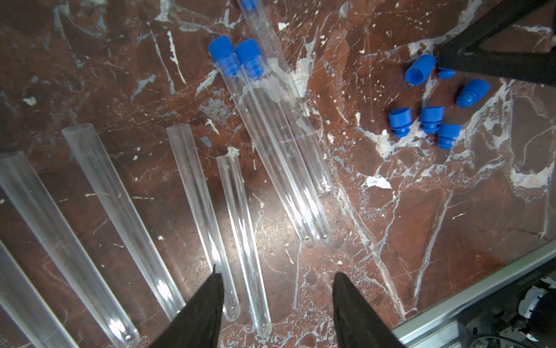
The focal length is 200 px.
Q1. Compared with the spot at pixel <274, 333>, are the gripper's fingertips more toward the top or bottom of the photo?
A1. The gripper's fingertips are closer to the top edge than the spot at pixel <274, 333>.

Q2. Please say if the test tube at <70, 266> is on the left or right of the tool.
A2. Left, that's it.

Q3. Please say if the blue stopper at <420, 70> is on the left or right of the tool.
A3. Right, that's it.

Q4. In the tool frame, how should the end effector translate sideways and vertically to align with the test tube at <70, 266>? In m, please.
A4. It's 0.148 metres left and 0.030 metres down.

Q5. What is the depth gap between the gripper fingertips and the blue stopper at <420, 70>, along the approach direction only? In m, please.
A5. Roughly 0.111 metres.

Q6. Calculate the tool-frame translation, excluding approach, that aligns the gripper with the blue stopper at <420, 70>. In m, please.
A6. It's 0.114 metres right and 0.086 metres up.

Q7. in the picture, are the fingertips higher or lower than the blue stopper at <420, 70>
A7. The fingertips are lower in the picture.

